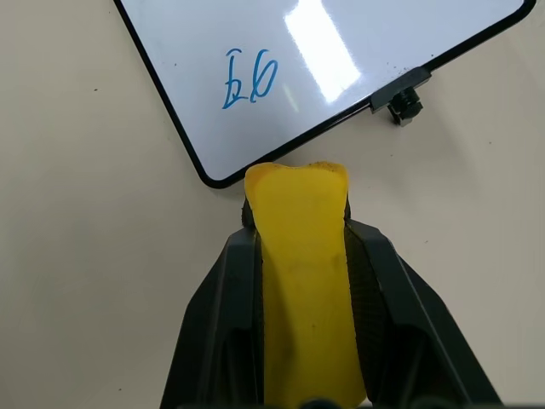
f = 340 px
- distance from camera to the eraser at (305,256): 86mm
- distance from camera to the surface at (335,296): 83mm
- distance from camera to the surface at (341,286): 84mm
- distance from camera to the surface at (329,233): 89mm
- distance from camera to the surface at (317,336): 78mm
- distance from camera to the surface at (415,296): 65mm
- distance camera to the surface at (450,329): 61mm
